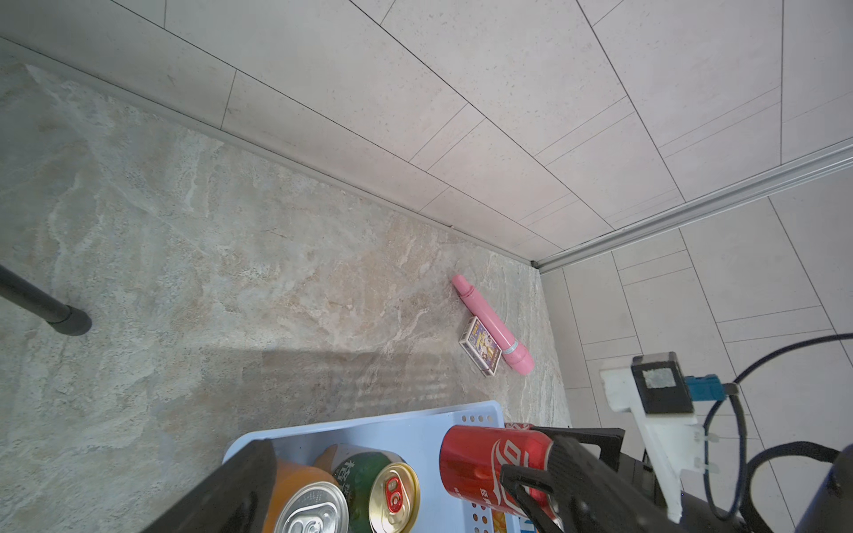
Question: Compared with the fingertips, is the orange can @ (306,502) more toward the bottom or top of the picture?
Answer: bottom

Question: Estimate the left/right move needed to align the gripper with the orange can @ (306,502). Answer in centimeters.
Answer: left by 7.2 cm

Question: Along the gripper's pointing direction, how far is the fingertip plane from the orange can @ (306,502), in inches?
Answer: approximately 2.1 in

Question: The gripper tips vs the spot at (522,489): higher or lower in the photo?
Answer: higher

